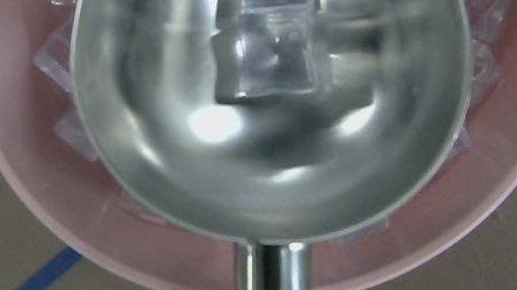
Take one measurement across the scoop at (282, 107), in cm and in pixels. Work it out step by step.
Real size ≈ 9.5 cm
Edges: (78, 107), (465, 107)
Size in pixels = 465 − 78 = 387 px
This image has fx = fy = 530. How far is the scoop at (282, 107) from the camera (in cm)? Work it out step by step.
Depth = focal length × real size / size in pixels = 530 × 9.5 / 387 = 13.0 cm
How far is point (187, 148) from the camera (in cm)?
14.3
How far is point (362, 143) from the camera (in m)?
0.138
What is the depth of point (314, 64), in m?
0.148
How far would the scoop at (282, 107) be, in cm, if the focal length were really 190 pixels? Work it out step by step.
Depth = focal length × real size / size in pixels = 190 × 9.5 / 387 = 4.7 cm
